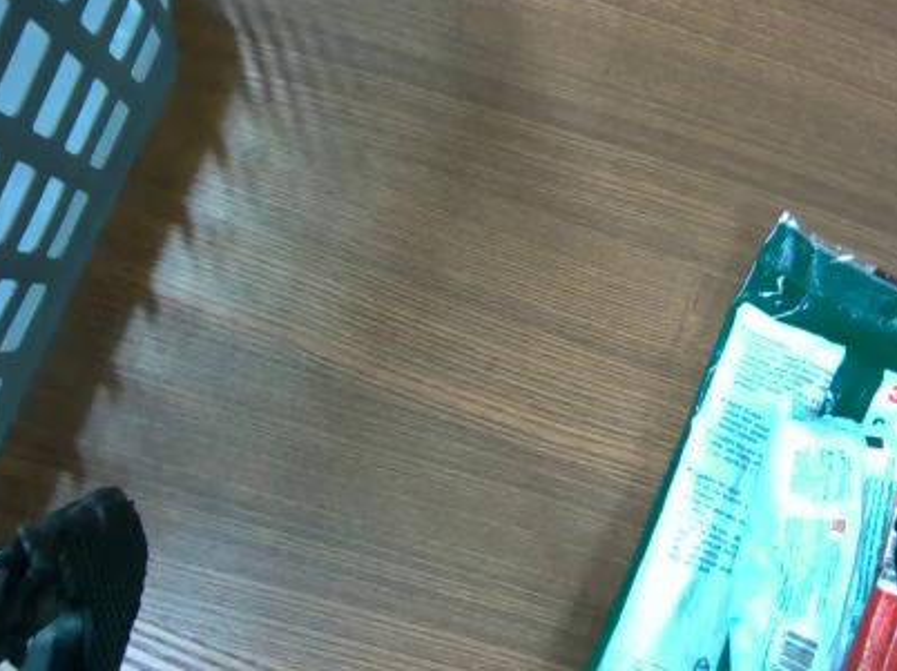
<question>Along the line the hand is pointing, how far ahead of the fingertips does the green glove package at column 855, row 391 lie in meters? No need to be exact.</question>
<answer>0.19 m.</answer>
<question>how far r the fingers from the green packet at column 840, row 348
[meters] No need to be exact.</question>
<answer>The green packet at column 840, row 348 is 0.27 m away.</answer>
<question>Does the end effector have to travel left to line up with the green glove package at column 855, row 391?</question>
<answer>Nope</answer>
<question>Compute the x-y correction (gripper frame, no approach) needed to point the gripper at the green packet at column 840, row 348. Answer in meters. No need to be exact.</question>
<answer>The alignment correction needed for the green packet at column 840, row 348 in the end effector's frame is 0.14 m to the right and 0.10 m down.</answer>
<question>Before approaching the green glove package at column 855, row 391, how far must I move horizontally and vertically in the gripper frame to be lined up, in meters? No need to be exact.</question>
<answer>Shift 0.15 m to the right and 0.12 m down.</answer>
